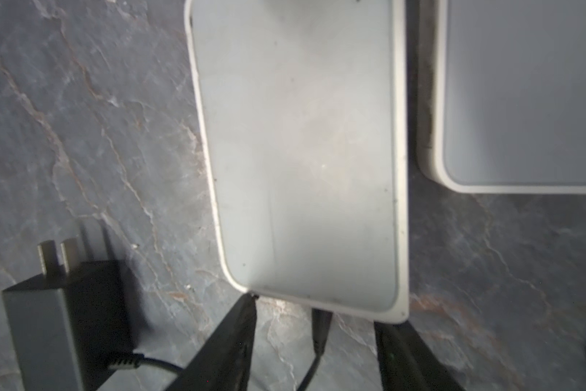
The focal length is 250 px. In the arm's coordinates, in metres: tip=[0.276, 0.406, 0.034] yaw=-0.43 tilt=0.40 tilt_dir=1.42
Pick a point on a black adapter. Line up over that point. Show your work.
Black adapter: pixel (64, 320)
Going straight down, the gripper lands at: (316, 278)
Offset right in the image ≈ -0.108 m
Offset up in the image ≈ -0.012 m
Image right, in the arm's axes = (cos(yaw), sin(yaw)) = (cos(-0.43), sin(-0.43)) = (0.909, -0.417)
Image up, in the arm's axes = (-sin(yaw), cos(yaw)) = (0.417, 0.909)
Move = offset right × image right + offset up × image up = -0.108 × (0.909, -0.417) + (-0.012) × (0.417, 0.909) = (-0.103, 0.034) m
Goal = tip + move = (0.276, 0.406) + (-0.103, 0.034) = (0.173, 0.440) m
Distance to move = √((-0.103)² + 0.034²) = 0.108 m
Lined up to begin with (within 0.02 m)? 0.108 ≥ 0.02, so no
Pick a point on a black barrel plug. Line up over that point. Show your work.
Black barrel plug: pixel (321, 325)
Going straight down, the gripper lands at: (316, 278)
Offset right in the image ≈ 0.004 m
Offset up in the image ≈ -0.018 m
Image right, in the arm's axes = (cos(yaw), sin(yaw)) = (cos(-0.43), sin(-0.43)) = (0.909, -0.417)
Image up, in the arm's axes = (-sin(yaw), cos(yaw)) = (0.417, 0.909)
Move = offset right × image right + offset up × image up = 0.004 × (0.909, -0.417) + (-0.018) × (0.417, 0.909) = (-0.004, -0.018) m
Goal = tip + move = (0.276, 0.406) + (-0.004, -0.018) = (0.272, 0.388) m
Distance to move = √((-0.004)² + (-0.018)²) = 0.018 m
Lined up to begin with (within 0.02 m)? 0.018 < 0.02, so yes
